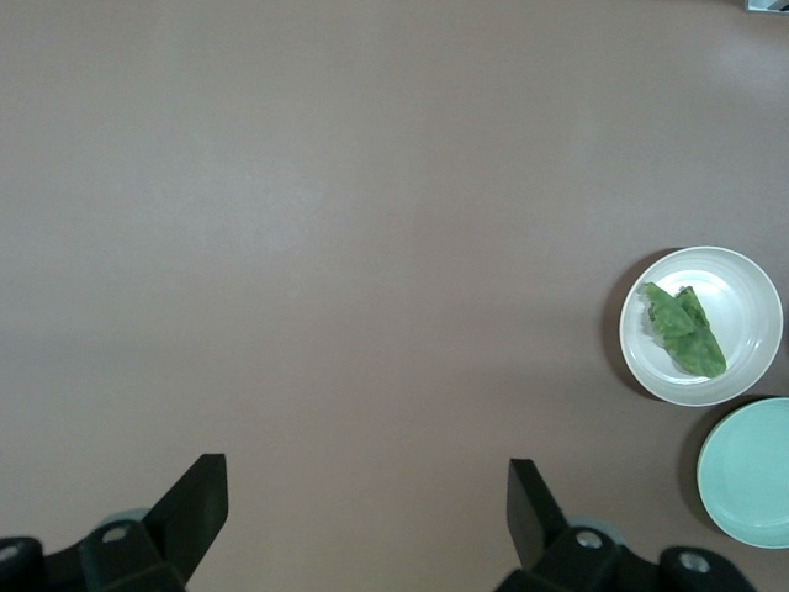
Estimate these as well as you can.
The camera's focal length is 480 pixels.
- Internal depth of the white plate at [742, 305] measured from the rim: 18 mm
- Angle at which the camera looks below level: 85°
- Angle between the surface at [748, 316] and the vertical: 69°
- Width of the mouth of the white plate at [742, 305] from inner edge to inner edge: 184 mm
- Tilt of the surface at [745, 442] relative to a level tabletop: 1°
